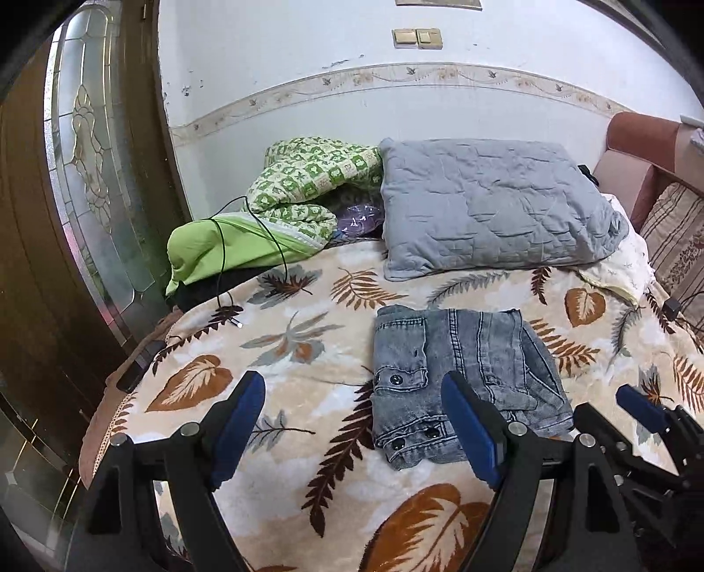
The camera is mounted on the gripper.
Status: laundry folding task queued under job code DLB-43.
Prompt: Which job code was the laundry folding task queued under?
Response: The task was queued under job code DLB-43.

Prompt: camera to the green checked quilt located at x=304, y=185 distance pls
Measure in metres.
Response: 0.605 m.

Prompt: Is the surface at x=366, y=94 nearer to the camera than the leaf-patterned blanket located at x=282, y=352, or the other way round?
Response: The leaf-patterned blanket located at x=282, y=352.

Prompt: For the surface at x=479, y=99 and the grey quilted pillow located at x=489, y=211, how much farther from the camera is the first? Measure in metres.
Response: 0.170 m.

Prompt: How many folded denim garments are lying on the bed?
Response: There is one folded denim garment on the bed.

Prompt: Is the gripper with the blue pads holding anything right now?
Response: No, its jaws are open and nothing is gripped between them.

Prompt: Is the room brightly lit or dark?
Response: Fairly bright

